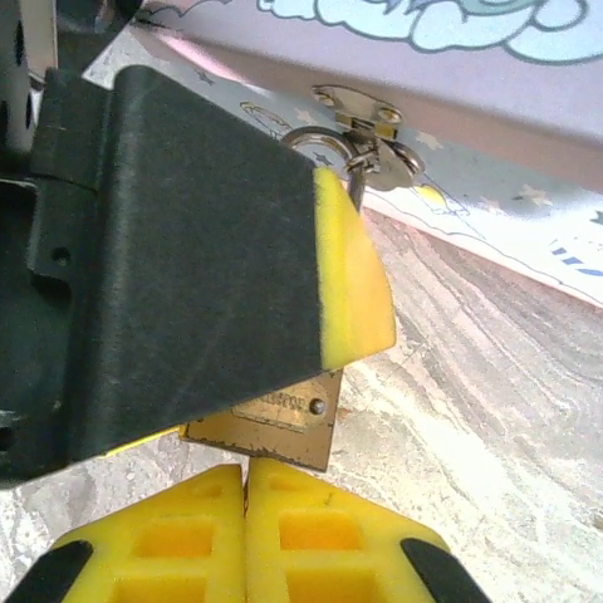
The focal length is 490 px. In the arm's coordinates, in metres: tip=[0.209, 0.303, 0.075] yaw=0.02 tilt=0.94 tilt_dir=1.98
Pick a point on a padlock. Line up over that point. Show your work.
Padlock: pixel (273, 427)
Going straight down, the gripper lands at: (247, 487)
Error right in the picture ≈ 0.006 m
Error up in the picture ≈ 0.011 m
Picture right, in the arm's axes = (cos(yaw), sin(yaw)) = (cos(0.02), sin(0.02)) = (1.000, 0.020)
Picture up, in the arm's axes = (-sin(yaw), cos(yaw)) = (-0.020, 1.000)
Move = error right × picture right + error up × picture up = 0.006 × (1.000, 0.020) + 0.011 × (-0.020, 1.000) = (0.006, 0.011) m
Goal = tip + move = (0.209, 0.303) + (0.006, 0.011) = (0.215, 0.314) m
Distance to move = √(0.006² + 0.011²) = 0.013 m
Lined up before the move (within 0.02 m)? 0.013 < 0.02, so yes
